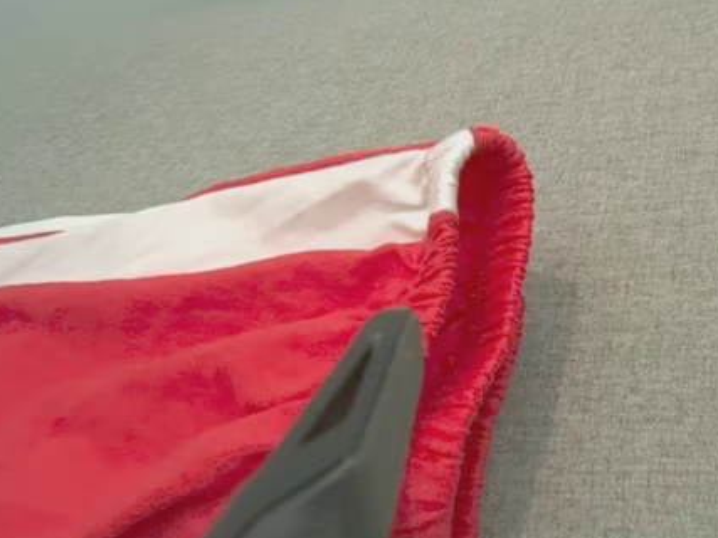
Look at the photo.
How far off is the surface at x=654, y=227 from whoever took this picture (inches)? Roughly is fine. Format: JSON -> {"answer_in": 8}
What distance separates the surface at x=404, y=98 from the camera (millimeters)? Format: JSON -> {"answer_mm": 314}
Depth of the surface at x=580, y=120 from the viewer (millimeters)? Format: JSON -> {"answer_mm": 261}
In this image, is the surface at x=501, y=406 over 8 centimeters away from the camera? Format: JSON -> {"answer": true}
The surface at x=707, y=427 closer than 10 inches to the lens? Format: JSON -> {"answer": true}
